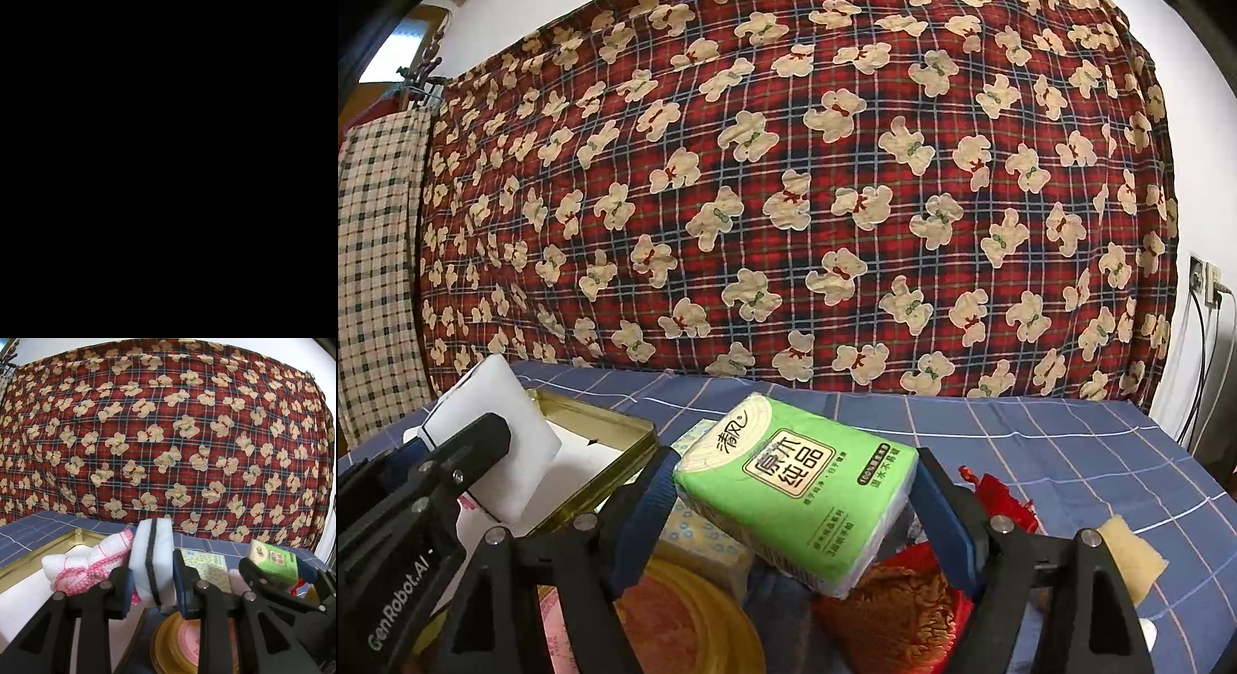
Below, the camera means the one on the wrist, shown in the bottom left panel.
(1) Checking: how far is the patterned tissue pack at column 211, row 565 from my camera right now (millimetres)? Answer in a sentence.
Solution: The camera is 235 mm from the patterned tissue pack at column 211, row 565.
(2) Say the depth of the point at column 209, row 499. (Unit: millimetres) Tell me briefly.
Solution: 471 mm or so.
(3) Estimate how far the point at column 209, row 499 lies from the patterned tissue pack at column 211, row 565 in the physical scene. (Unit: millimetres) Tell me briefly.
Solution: Around 269 mm, point to point.
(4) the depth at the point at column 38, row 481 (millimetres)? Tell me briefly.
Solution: Roughly 479 mm.
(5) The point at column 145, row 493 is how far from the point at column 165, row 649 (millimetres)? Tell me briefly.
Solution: About 407 mm apart.
